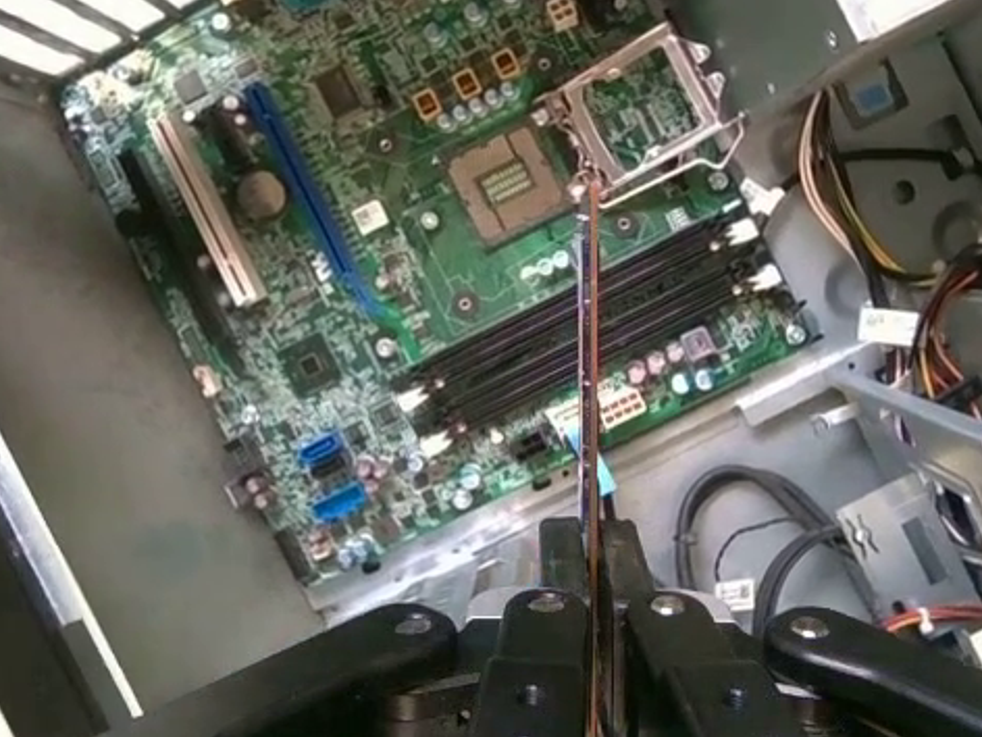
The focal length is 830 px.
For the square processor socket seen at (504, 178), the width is 3.9 cm.
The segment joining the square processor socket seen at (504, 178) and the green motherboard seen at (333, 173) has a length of 7.3 cm.
